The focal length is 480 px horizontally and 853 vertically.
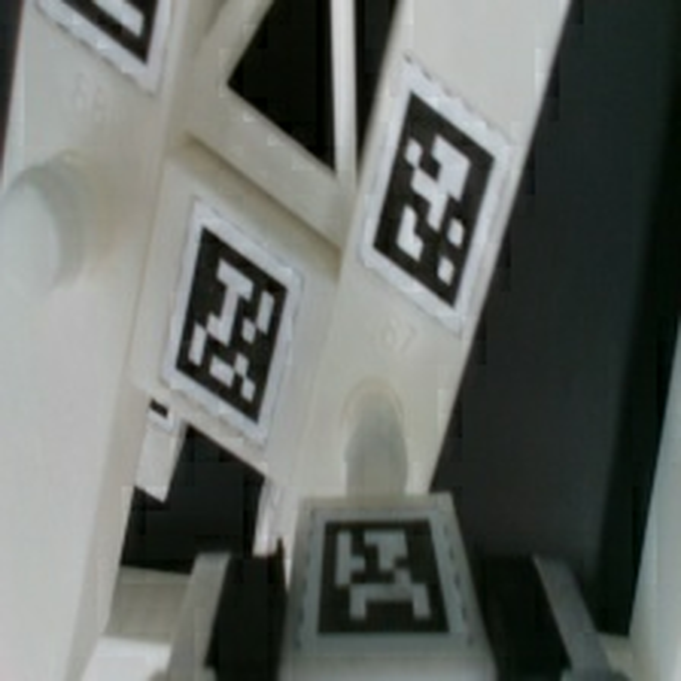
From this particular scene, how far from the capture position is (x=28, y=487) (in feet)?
0.363

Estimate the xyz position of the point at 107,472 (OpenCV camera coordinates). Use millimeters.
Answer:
(-56, 18, 113)

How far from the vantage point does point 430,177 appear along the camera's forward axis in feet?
0.340

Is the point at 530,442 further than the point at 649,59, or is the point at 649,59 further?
the point at 530,442

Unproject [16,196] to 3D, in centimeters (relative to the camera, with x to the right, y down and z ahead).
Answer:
(-6.0, -1.4, 8.8)

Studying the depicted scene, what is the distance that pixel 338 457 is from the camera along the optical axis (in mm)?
113

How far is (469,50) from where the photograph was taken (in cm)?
10.0

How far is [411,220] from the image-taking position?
4.13 inches

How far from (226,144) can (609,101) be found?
0.161m

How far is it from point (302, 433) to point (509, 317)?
12.7 centimetres

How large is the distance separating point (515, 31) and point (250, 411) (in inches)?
2.90

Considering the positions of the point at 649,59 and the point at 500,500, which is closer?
the point at 649,59

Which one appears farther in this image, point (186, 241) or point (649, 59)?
point (649, 59)

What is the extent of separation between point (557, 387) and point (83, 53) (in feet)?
0.634

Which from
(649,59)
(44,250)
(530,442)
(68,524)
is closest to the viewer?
(44,250)

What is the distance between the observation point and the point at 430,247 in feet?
0.347

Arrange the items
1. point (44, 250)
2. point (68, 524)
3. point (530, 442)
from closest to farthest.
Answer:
point (44, 250) < point (68, 524) < point (530, 442)

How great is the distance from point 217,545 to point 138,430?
0.106 meters

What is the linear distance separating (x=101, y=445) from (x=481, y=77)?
95 mm

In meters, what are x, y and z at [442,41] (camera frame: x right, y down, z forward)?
(0.020, -0.034, 0.100)

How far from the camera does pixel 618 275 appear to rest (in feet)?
0.675

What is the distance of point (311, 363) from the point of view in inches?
4.30

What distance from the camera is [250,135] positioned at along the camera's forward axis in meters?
0.110
